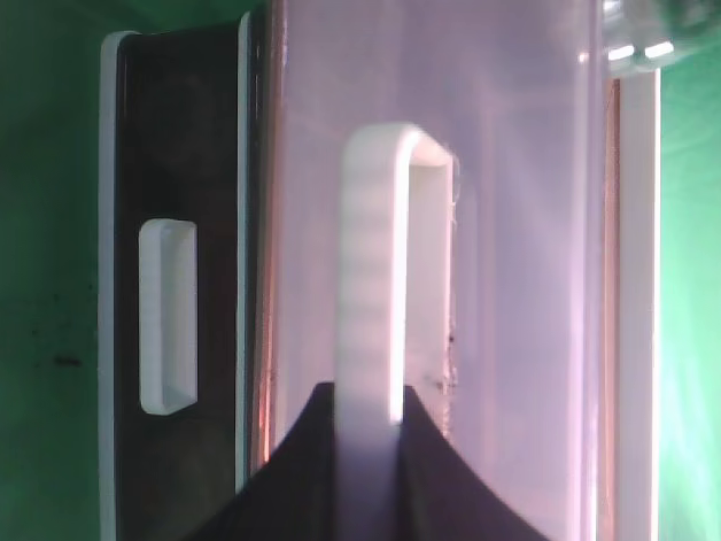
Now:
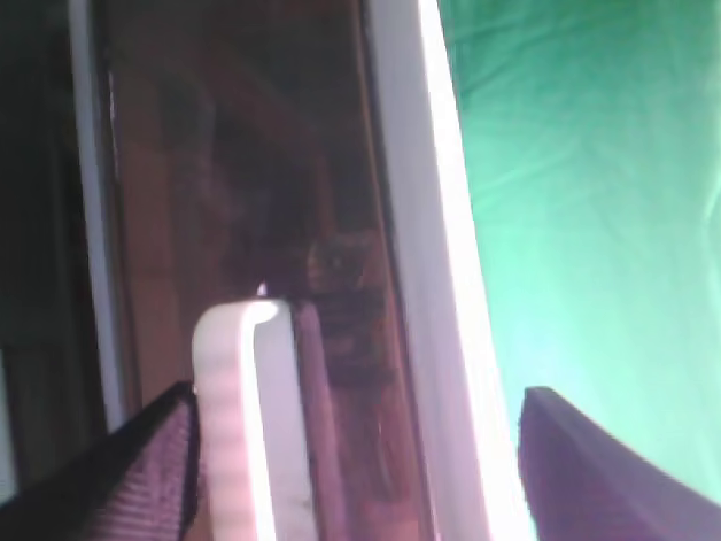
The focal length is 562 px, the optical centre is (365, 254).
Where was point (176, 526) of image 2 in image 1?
on the gripper
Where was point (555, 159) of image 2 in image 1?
[696, 153]
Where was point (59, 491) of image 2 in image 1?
on the gripper
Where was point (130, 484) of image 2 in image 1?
on the gripper
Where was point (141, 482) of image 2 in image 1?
on the gripper
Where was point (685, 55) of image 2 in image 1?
out of view
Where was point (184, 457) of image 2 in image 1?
on the gripper
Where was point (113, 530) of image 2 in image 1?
on the gripper
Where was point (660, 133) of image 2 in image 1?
out of view
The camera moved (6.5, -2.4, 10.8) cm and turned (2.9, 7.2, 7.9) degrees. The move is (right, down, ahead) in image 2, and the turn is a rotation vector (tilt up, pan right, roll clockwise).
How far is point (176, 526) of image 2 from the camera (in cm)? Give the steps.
Same point in image 1: it moves with the camera, so can't triangulate
Depth ≈ 9.9 cm
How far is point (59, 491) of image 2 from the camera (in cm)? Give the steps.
Same point in image 1: it moves with the camera, so can't triangulate
Depth ≈ 7.4 cm
